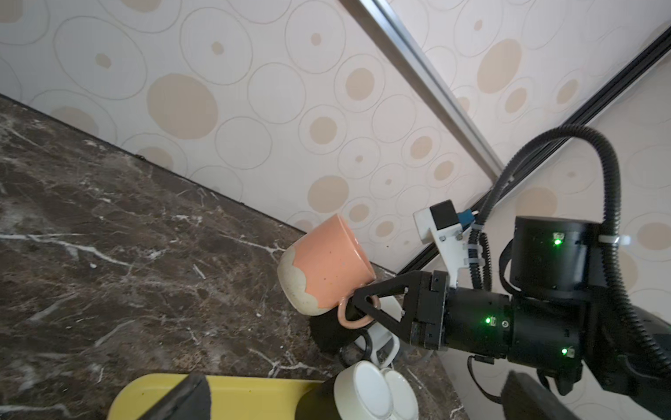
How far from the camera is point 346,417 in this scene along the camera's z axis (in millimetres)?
328

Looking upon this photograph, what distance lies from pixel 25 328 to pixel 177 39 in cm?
39.3

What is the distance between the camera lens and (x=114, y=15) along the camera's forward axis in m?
0.443

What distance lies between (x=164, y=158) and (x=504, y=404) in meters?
0.622

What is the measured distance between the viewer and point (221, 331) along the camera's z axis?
1.299ft

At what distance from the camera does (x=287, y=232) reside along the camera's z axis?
26.29 inches

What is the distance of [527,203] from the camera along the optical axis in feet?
2.635

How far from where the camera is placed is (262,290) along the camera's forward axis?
1.629 feet

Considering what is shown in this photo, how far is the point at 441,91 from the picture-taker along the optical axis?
0.599 m

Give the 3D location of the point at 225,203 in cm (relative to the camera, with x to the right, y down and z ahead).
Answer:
(-20.9, -1.0, 59.2)

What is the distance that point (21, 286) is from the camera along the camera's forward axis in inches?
11.63

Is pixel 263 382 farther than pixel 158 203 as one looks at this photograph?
No

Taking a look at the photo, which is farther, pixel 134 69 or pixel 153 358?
pixel 134 69

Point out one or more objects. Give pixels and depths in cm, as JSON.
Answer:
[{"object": "handle", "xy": [353, 324], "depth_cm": 33.5}]

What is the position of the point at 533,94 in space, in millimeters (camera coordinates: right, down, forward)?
(490, -263, 701)

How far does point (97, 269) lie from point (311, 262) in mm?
241

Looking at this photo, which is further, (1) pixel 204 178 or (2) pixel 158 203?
(1) pixel 204 178

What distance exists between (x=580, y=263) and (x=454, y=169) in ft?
1.953
